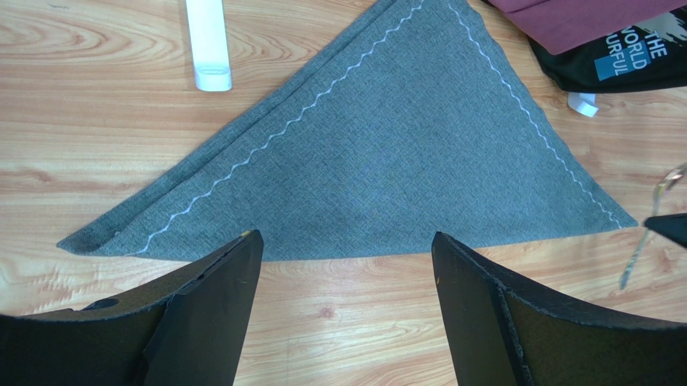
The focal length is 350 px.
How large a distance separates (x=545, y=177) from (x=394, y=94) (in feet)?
0.825

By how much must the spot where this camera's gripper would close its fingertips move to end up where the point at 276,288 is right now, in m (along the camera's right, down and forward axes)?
(-0.070, 0.071, 0.192)

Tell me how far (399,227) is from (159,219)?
0.238m

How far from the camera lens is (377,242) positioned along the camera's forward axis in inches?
14.88

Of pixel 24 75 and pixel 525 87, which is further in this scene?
pixel 525 87

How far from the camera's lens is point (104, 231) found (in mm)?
287

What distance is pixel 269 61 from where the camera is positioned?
0.339 m

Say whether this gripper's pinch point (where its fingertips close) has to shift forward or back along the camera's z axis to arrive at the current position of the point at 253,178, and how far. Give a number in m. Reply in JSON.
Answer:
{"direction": "forward", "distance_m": 0.183}

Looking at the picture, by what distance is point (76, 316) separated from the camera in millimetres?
63

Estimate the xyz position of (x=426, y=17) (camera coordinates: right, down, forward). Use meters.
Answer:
(0.090, -0.207, 0.401)

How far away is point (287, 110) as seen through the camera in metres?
0.343

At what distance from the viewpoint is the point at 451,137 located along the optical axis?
16.38 inches

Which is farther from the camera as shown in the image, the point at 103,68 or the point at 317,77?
the point at 317,77

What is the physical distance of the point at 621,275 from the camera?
537 mm

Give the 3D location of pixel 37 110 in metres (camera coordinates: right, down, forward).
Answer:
(-0.245, -0.068, 0.272)

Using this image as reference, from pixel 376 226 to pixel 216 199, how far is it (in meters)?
0.166

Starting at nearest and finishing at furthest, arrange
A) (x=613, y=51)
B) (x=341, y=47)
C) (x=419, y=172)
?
(x=341, y=47)
(x=419, y=172)
(x=613, y=51)

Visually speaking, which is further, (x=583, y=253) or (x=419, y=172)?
(x=583, y=253)

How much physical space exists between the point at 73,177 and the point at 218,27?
17.3 centimetres

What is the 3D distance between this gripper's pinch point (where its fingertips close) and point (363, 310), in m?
0.251

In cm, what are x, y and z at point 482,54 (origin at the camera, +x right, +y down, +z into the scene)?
(16.7, -17.5, 42.9)

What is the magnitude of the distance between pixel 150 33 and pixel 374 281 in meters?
0.321

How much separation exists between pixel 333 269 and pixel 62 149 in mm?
258

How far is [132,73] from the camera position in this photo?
0.296 meters

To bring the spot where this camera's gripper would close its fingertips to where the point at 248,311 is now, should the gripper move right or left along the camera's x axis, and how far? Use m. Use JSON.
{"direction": "left", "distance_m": 0.036}

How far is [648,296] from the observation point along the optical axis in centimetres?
56.2

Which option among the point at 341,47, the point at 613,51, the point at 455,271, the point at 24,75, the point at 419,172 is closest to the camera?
the point at 455,271
